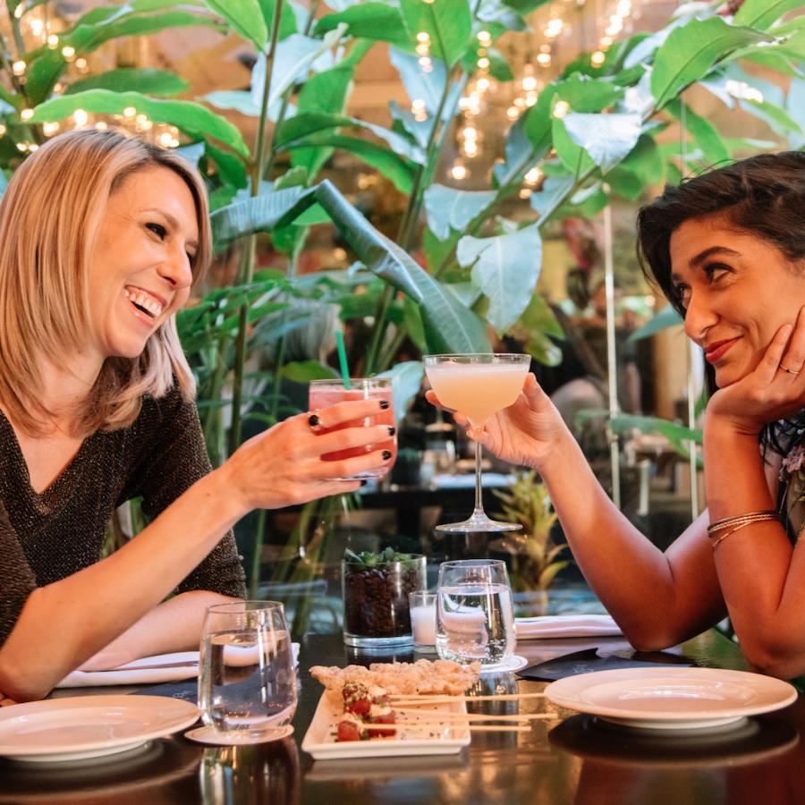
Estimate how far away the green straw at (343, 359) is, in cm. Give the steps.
Edges: (338, 329), (347, 390)
True span: about 8.5 cm
Span in pixels = sqrt((347 - 338)^2 + (390 - 329)^2) = 62 px
Focal length: about 1090 px
Depth = focal length * true span / span in pixels = 1090 * 8.5 / 62 = 149.4 cm
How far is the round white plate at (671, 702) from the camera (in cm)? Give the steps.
Edges: (544, 696), (798, 696)
True span: about 30.9 cm
Span in pixels = 798 - 544 = 254 px
Depth = focal length * true span / span in pixels = 1090 * 30.9 / 254 = 132.6 cm
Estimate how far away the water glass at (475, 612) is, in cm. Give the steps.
Edges: (482, 559), (483, 666)
True span: about 15.6 cm
Span in pixels = sqrt((483 - 482)^2 + (666 - 559)^2) = 107 px
Depth = focal length * true span / span in pixels = 1090 * 15.6 / 107 = 158.9 cm
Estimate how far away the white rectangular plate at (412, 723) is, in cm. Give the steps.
Edges: (305, 733), (471, 734)
True span: about 18.0 cm
Span in pixels = sqrt((471 - 305)^2 + (734 - 733)^2) = 166 px
Depth = focal length * true span / span in pixels = 1090 * 18.0 / 166 = 118.2 cm
